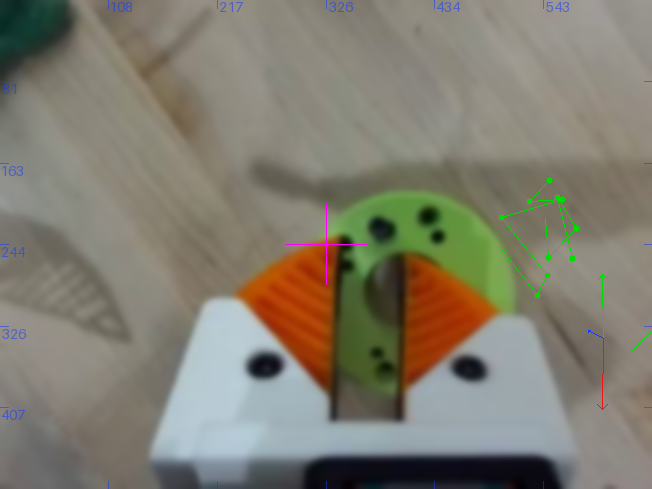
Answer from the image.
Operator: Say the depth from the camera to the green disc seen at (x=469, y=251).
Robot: about 204 millimeters
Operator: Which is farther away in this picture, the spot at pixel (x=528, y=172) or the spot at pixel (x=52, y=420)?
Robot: the spot at pixel (x=52, y=420)
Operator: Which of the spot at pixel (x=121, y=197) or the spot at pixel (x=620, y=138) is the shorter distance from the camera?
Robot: the spot at pixel (x=620, y=138)
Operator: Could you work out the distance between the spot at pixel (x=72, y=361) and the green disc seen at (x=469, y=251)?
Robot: about 199 millimeters
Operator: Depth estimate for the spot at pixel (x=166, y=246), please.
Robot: about 243 millimeters
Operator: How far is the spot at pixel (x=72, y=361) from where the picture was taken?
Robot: about 254 millimeters
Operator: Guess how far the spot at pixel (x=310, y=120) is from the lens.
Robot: about 231 millimeters
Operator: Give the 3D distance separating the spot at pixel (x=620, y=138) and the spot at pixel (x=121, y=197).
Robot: about 232 millimeters
